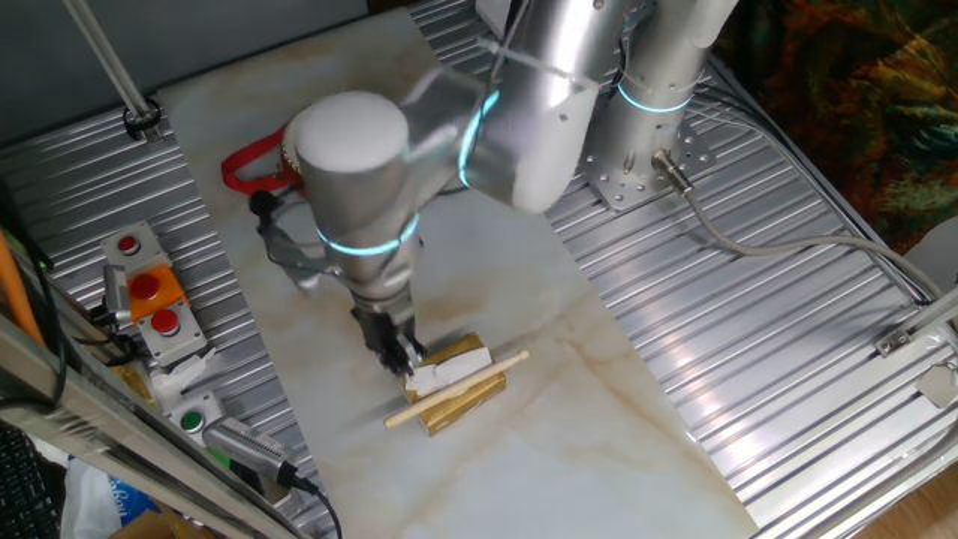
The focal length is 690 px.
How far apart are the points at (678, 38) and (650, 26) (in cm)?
4.6
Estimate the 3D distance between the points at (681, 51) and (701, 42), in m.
0.028
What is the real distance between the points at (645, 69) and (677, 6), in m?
0.124
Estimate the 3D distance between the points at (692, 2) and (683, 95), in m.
0.199
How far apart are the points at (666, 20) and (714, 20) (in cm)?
6.2
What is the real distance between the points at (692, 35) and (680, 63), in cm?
5.7
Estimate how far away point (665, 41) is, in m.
0.968
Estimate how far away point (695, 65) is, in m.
1.010
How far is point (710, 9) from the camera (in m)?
0.888
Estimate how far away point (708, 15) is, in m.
0.899
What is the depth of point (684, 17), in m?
0.916
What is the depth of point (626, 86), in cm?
107.5
